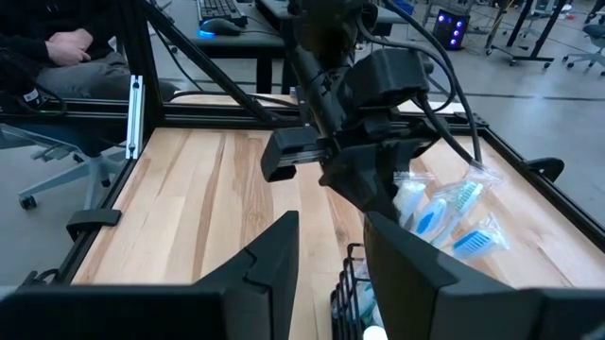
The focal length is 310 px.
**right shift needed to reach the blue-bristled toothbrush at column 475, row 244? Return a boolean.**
True

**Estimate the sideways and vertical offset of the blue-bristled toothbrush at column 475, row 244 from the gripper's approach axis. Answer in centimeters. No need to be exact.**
right 12, down 7

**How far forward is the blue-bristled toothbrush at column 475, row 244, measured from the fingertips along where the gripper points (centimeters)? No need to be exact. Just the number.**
9

